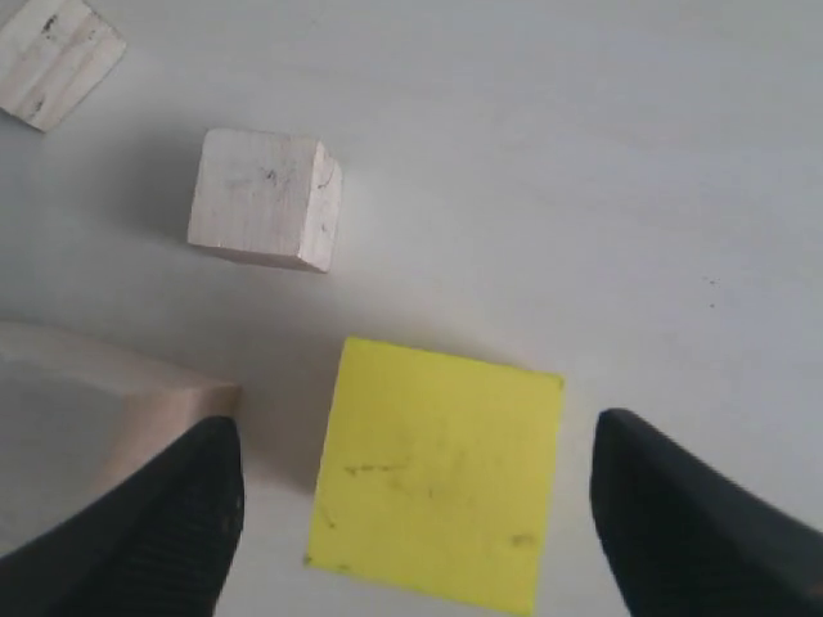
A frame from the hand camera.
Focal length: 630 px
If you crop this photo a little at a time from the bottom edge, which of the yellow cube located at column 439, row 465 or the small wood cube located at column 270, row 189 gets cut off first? the yellow cube
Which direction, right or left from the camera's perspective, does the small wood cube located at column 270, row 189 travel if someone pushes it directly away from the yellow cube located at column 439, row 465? left
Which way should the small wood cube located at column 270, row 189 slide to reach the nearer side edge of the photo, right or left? left
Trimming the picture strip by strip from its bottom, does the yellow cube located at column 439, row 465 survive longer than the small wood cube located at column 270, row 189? no
